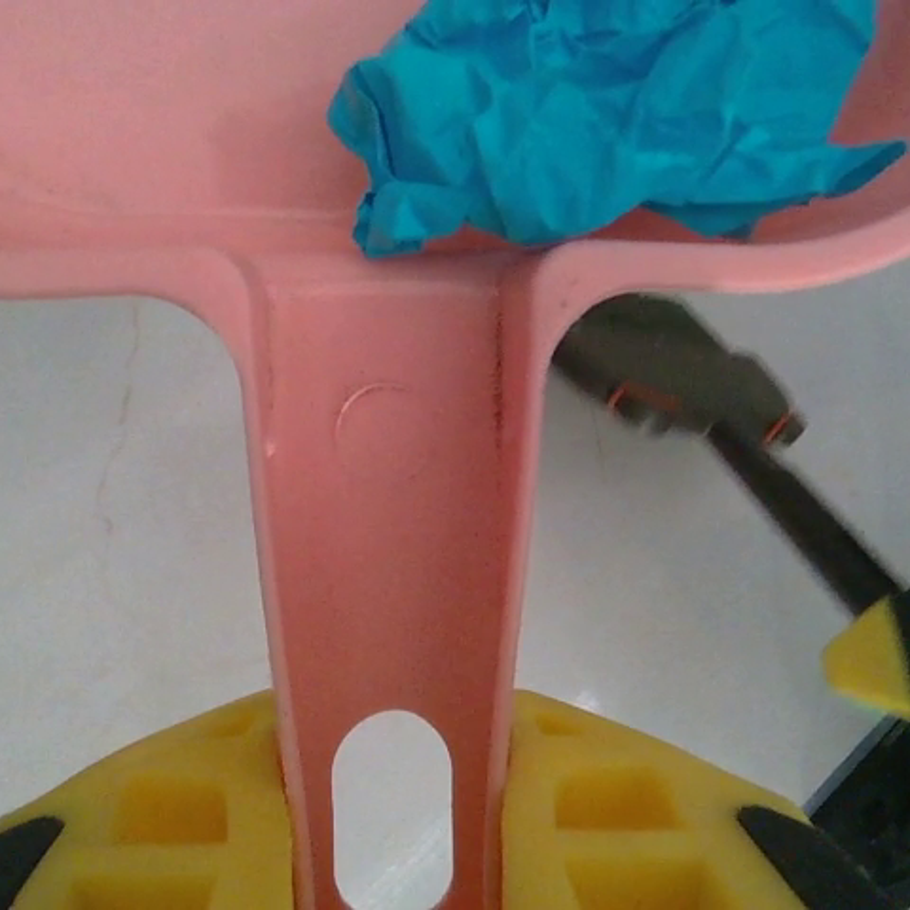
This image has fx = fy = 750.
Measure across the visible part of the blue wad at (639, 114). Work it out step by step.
Physical size ~ 5.7 cm
Endpoints: (337, 132), (842, 103)
Size in the image = sqrt((842 - 337)**2 + (132 - 103)**2) = 506 px
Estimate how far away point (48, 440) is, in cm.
35.9
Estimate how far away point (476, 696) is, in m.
0.074
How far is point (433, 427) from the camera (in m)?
0.070
